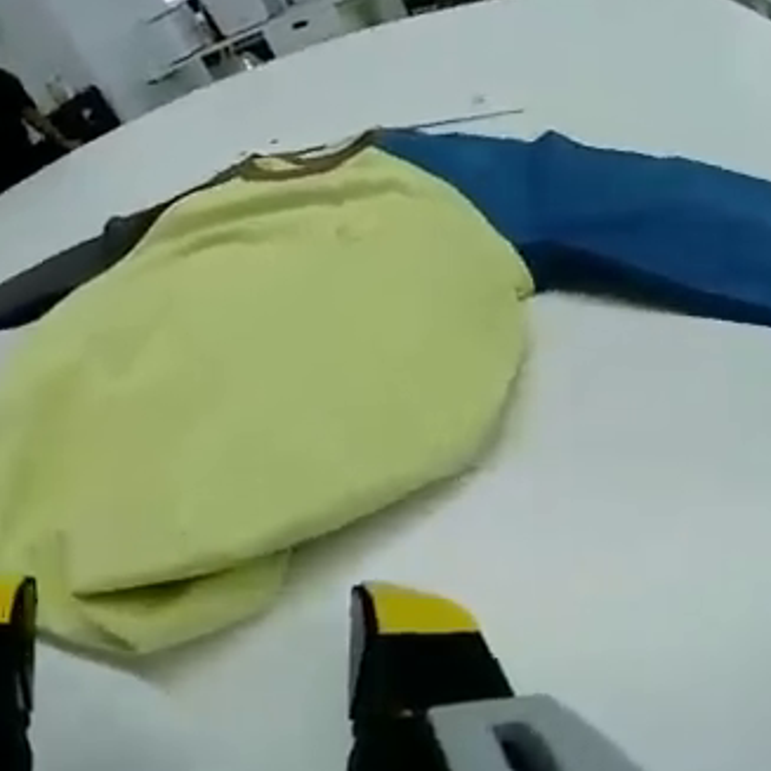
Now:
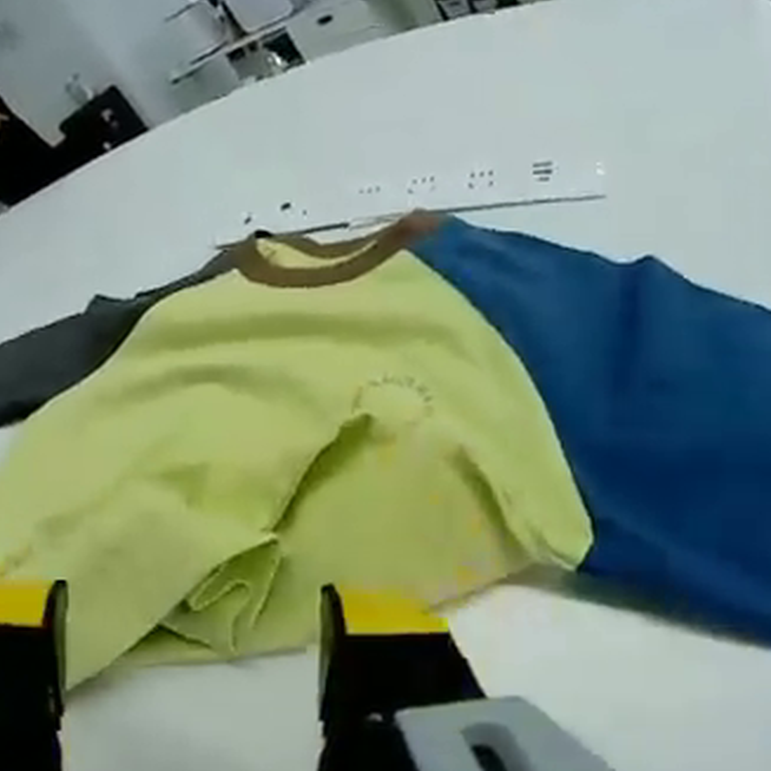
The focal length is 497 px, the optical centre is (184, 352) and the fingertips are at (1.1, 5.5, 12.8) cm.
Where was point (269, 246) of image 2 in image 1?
[263, 160]
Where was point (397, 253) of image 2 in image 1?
[365, 149]
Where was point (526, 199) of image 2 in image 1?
[464, 117]
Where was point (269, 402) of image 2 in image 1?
[264, 261]
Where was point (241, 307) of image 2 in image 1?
[242, 197]
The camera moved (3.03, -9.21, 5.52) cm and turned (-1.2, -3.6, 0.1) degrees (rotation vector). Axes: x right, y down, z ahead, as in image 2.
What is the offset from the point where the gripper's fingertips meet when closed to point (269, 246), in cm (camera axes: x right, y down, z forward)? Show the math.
Same point in image 1: (263, 160)
Lens distortion: too large to triangulate
Depth ≈ 31.5 cm
Right of the camera ≈ 5.5 cm
Down from the camera ≈ -6.9 cm
From the fingertips = (right, down, depth) - fingertips = (5.5, -6.9, 31.5) - (1.1, 5.5, 12.8) = (4.4, -12.4, 18.7) cm
Would the fingertips close on that exact spot? no
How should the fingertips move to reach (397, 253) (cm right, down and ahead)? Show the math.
Same point in image 1: (365, 149)
Lens distortion: too large to triangulate
Depth ≈ 23.8 cm
Right of the camera ≈ 11.0 cm
Down from the camera ≈ -5.1 cm
From the fingertips = (right, down, depth) - fingertips = (11.0, -5.1, 23.8) - (1.1, 5.5, 12.8) = (9.9, -10.6, 11.0) cm
Would the fingertips close on that exact spot? no
